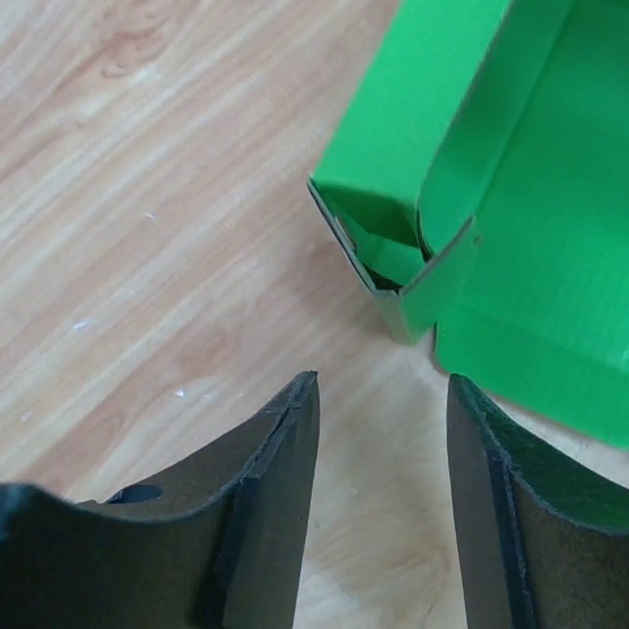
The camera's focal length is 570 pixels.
Input: Sideways move to line up with the paper box @ 598,176, please. Tell me briefly.
Output: 6.8 cm right, more or less.
Input: Quick check: fingertips to the paper box @ 598,176, along the approach axis, how far? Answer in a sentence.
Output: It's 6.8 cm.
